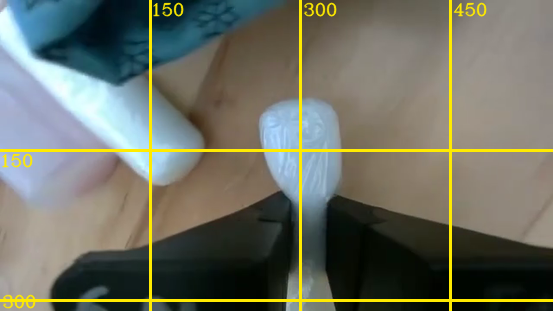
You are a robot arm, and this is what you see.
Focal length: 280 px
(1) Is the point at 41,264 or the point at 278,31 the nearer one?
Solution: point at 278,31
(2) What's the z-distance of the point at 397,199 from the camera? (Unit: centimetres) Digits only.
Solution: 11.0
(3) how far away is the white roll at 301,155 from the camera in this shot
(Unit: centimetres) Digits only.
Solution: 9.8
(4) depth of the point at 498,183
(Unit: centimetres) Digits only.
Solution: 10.5
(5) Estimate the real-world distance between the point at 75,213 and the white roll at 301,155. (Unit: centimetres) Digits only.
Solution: 10.6
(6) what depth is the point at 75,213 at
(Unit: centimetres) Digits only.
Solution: 12.5
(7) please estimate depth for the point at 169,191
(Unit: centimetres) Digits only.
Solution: 11.9
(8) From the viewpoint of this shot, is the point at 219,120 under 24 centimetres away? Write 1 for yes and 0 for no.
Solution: 1
